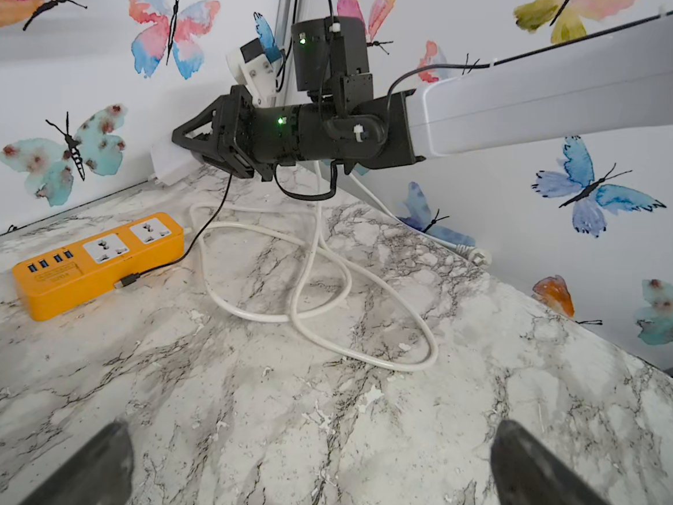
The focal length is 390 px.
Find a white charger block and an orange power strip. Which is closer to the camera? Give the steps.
White charger block: pixel (175, 162), depth ≈ 42.5 cm
Orange power strip: pixel (64, 278), depth ≈ 35.6 cm
Compare the depths: 35.6 < 42.5
Closer to the camera: orange power strip
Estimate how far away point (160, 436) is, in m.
0.30
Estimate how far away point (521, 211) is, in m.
0.59
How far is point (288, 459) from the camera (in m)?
0.31
